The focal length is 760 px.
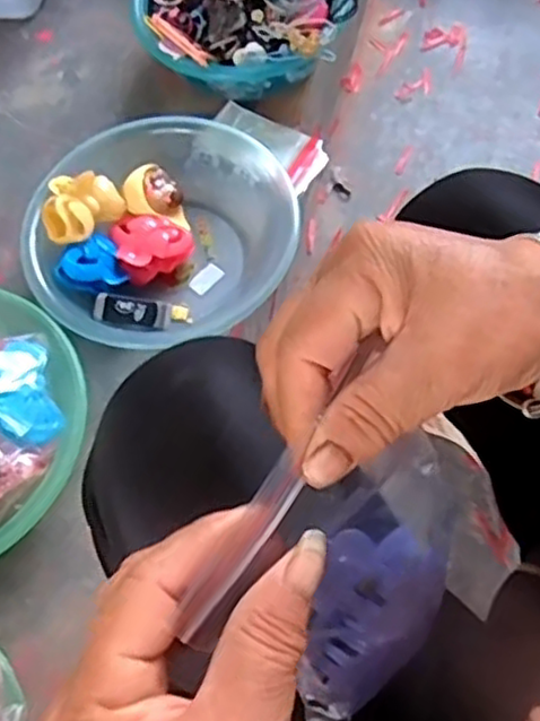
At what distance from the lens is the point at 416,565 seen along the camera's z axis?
12.78 inches

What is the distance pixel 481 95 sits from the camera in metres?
1.06

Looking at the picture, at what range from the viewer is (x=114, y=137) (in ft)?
2.43

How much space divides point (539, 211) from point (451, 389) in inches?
8.81

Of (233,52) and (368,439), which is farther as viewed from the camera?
(233,52)

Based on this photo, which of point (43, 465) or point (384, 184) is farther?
point (384, 184)

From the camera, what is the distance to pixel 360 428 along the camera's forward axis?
233 millimetres

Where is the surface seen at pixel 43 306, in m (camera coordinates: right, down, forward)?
(-0.191, -0.046, 0.646)

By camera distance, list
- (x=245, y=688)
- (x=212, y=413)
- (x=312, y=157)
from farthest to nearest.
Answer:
(x=312, y=157) > (x=212, y=413) > (x=245, y=688)

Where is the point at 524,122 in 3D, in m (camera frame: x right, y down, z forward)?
(0.356, -0.332, 1.025)

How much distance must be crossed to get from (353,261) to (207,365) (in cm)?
18.2

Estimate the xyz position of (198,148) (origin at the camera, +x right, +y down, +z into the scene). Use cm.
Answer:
(-7.1, -21.1, 74.2)

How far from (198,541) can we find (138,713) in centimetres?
4.7

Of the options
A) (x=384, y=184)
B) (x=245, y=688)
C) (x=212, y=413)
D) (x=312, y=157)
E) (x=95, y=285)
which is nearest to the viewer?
(x=245, y=688)

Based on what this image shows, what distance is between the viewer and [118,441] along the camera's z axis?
1.277ft

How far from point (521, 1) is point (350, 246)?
1.11m

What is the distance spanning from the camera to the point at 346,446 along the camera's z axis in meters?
0.23

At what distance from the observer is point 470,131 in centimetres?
102.5

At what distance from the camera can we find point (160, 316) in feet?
2.27

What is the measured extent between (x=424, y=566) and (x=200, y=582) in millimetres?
134

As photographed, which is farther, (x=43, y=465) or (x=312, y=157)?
(x=312, y=157)

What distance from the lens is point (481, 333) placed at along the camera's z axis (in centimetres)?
22.2

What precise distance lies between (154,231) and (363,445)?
0.51m
